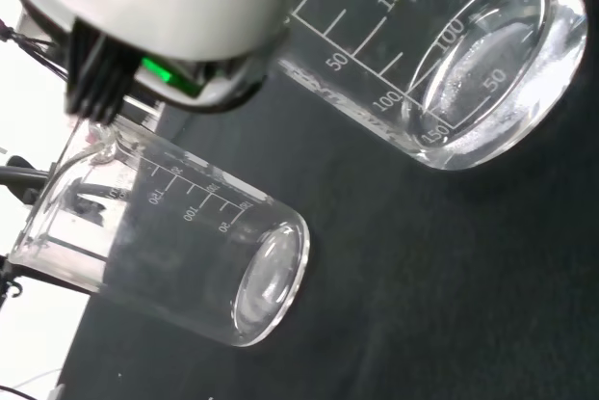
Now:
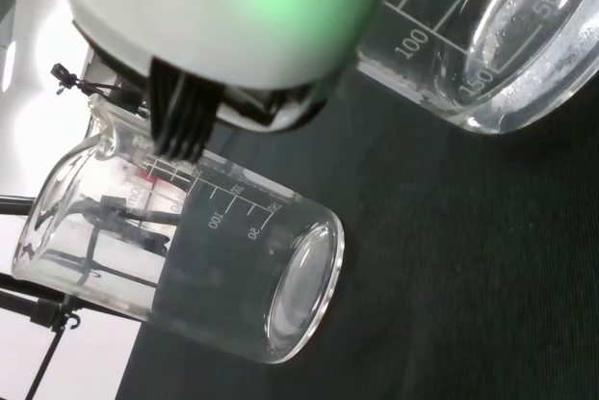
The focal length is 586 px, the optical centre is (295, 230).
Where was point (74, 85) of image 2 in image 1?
[11, 38]
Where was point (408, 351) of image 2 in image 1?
[365, 344]
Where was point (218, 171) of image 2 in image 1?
[197, 171]
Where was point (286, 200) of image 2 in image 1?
[258, 201]
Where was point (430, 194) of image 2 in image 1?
[389, 211]
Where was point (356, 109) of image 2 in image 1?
[322, 118]
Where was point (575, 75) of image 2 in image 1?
[515, 131]
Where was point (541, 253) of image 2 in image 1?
[477, 275]
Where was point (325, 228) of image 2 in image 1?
[290, 227]
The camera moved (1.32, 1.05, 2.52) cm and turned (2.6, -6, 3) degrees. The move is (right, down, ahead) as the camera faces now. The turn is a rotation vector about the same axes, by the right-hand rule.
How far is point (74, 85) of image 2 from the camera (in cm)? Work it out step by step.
Same point in image 1: (11, 38)
Lens distortion: small
Without the rotation = (11, 38) rotated by (-2.6, 6, -3) degrees = (78, 87)
Shift in x = 78 - 74 = 4 px, too small to triangulate
Depth by eye ≈ 433.7 cm
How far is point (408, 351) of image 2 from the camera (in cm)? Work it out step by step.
Same point in image 1: (365, 344)
Lens distortion: small
Without the rotation = (365, 344) rotated by (-2.6, 6, -3) degrees = (436, 369)
Shift in x = 436 - 408 = 28 px
Pixels from centre = 436 - 295 = 141 px
Depth = (focal length · move right - pixels from centre · move ahead) / shift = (586 · 1.32 - 141 · 2.52) / 28 = (773.52 - 355.32) / 28 = 418.2 / 28 = 14.9 cm
